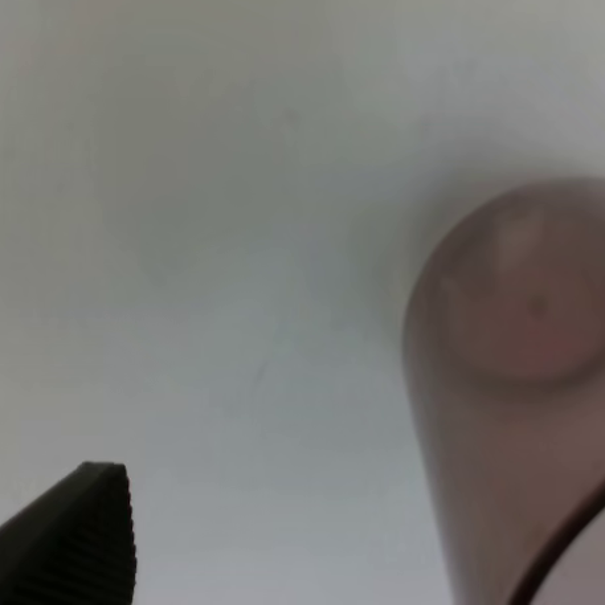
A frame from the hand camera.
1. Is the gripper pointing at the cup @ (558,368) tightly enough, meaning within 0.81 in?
No.
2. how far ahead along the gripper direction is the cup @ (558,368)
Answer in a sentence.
Ignoring sideways offset, the cup @ (558,368) is ahead of the fingertips along the gripper's axis by 2.1 in.
